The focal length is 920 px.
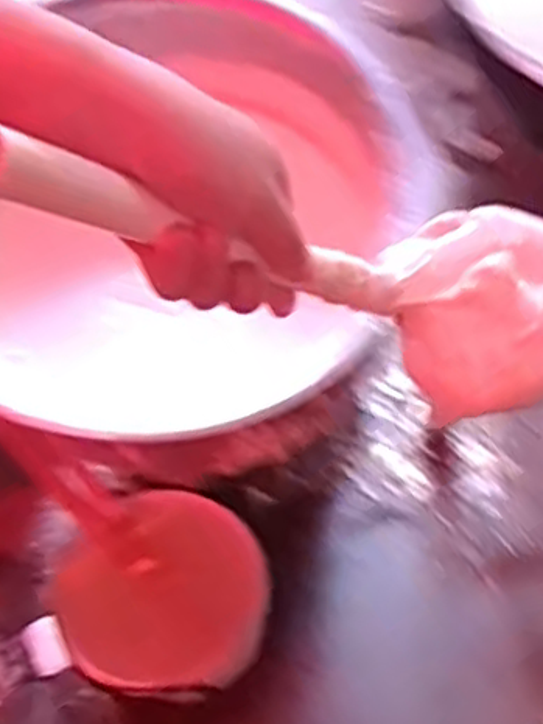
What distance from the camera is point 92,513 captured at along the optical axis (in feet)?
4.075

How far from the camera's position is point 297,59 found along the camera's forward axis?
1109mm

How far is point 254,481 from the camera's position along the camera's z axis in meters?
1.350

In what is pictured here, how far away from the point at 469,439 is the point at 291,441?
2.062 ft

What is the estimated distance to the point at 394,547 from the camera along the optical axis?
152.0 cm

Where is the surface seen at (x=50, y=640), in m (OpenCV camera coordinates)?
(-0.341, 0.435, 1.439)

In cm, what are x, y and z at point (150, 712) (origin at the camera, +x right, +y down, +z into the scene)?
(-18.2, 53.3, 138.6)

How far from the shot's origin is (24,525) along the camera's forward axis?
150.6 centimetres

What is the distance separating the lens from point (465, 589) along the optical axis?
4.867ft

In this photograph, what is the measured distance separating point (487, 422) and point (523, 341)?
1.092 meters

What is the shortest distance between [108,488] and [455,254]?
2.829ft

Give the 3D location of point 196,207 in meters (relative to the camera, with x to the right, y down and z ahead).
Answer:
(-0.025, -0.052, 0.320)

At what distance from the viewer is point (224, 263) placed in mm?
346

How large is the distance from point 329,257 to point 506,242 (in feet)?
0.393

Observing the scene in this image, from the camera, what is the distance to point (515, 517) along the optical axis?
147.6 cm

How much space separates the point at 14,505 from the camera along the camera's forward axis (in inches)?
59.46
